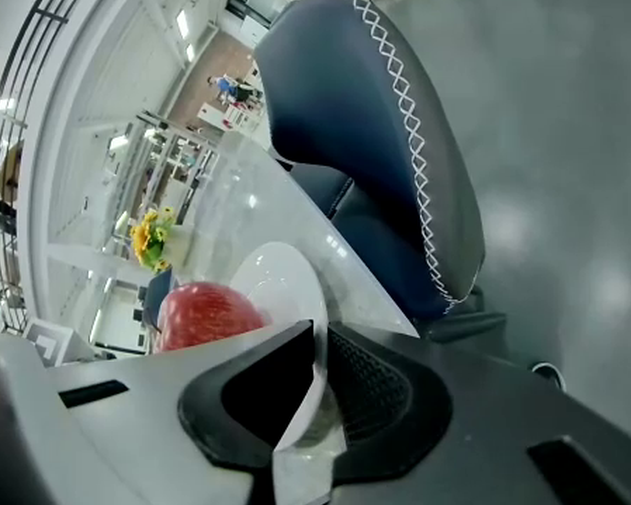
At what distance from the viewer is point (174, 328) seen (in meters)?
0.125

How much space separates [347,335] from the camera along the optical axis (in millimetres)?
92

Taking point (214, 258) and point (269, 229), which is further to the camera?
point (214, 258)

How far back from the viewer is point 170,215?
21.03 inches

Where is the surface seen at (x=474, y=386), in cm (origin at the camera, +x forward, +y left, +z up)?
(4.8, -4.5, -4.0)

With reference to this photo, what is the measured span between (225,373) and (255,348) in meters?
0.019

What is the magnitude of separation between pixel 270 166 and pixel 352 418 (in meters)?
0.280

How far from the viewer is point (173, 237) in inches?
21.70

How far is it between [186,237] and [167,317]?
1.770ft

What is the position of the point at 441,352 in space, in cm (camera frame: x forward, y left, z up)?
(6.8, -4.5, -3.8)

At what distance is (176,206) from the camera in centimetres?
244.9

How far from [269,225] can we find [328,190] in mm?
484

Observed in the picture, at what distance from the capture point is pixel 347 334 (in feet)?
0.308

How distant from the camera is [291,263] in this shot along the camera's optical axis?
152mm

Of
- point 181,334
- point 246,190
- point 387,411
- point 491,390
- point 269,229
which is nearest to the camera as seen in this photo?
point 491,390

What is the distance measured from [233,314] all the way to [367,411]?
0.321ft

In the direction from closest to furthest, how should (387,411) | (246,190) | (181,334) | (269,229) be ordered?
(387,411)
(181,334)
(269,229)
(246,190)

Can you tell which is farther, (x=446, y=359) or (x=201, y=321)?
(x=201, y=321)

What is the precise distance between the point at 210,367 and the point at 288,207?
166 millimetres

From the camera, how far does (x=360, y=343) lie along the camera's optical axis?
8.4 centimetres

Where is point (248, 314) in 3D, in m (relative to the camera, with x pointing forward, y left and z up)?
(0.142, 0.046, -0.043)

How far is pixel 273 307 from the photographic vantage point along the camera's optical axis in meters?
0.159
